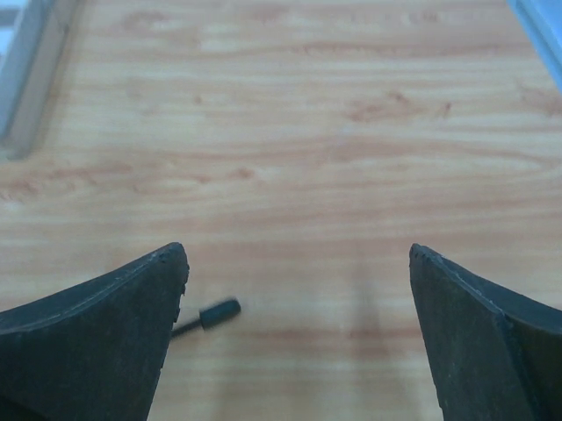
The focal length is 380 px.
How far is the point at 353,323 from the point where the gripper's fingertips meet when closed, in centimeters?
8.1

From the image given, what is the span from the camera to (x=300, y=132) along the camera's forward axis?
282 mm

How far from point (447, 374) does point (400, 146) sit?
19.6cm

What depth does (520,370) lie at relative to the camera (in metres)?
0.07

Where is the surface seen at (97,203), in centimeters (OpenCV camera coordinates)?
(-11.9, -0.4, 25.6)

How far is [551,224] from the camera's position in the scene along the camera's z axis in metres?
0.23

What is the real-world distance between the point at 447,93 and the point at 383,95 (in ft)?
0.18

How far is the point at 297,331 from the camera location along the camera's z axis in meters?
0.21

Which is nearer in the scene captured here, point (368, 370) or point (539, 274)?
point (368, 370)

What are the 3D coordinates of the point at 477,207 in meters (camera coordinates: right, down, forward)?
(0.132, -0.002, 0.242)

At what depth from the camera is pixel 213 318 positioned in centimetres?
20.3

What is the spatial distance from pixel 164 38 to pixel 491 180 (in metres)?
0.30

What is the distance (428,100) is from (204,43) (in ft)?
0.66

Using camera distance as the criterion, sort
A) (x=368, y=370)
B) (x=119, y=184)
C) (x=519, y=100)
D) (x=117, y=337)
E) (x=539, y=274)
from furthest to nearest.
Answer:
(x=519, y=100), (x=119, y=184), (x=539, y=274), (x=368, y=370), (x=117, y=337)

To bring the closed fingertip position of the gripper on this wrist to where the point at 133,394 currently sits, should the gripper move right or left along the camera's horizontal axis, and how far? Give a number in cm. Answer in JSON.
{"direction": "left", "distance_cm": 4.9}

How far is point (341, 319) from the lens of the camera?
8.21 inches

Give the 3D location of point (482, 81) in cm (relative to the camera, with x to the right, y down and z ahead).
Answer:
(17.3, -11.1, 30.7)

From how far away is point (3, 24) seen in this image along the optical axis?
1.046 feet

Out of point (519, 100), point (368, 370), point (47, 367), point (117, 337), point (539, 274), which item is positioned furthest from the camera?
point (519, 100)

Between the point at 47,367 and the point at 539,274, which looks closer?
the point at 47,367

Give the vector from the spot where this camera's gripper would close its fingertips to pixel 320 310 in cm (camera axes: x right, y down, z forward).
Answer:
(1.6, 3.9, 6.3)

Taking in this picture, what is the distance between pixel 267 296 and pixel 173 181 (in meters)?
0.11

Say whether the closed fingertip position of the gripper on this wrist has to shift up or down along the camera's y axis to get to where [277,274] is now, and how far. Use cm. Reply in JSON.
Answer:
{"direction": "down", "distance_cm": 2.0}

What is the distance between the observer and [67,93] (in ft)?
1.02

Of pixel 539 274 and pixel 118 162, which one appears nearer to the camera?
pixel 539 274

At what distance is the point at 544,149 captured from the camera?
26.6cm

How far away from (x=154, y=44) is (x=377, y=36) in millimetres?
202
